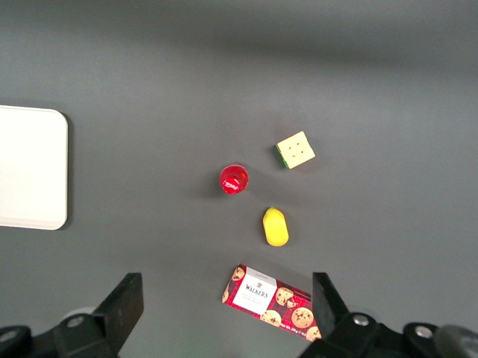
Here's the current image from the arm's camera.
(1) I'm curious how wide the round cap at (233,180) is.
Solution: 0.053 meters
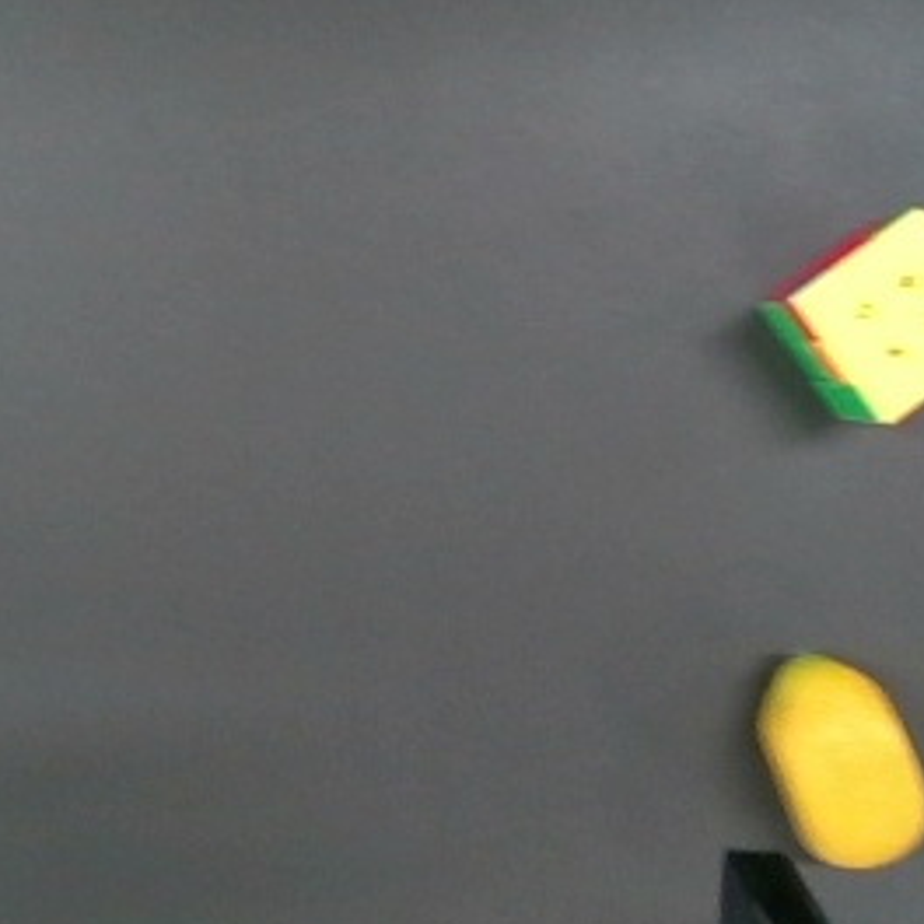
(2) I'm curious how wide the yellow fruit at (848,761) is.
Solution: 0.049 meters
